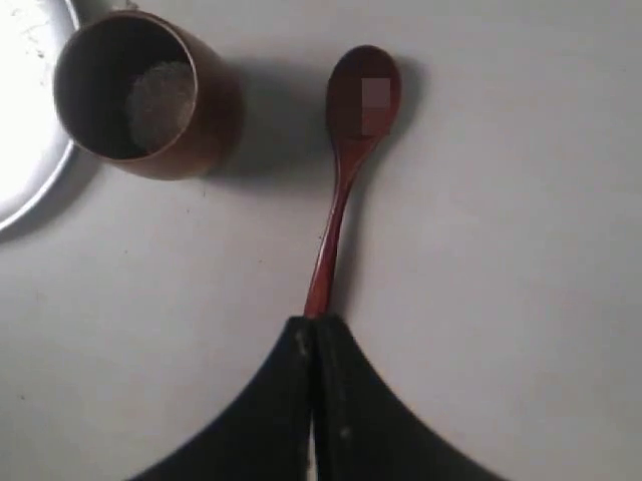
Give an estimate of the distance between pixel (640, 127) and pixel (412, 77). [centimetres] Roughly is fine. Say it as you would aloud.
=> twelve centimetres
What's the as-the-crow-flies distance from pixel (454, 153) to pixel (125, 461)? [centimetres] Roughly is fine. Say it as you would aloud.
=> twenty-seven centimetres
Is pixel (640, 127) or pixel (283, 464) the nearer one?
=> pixel (283, 464)
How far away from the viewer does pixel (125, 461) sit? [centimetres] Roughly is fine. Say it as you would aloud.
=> thirty centimetres
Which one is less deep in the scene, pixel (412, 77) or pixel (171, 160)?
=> pixel (171, 160)
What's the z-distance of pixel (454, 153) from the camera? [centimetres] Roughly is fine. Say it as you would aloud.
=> twenty-eight centimetres
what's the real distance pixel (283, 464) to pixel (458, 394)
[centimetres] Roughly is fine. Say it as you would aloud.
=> twenty-four centimetres
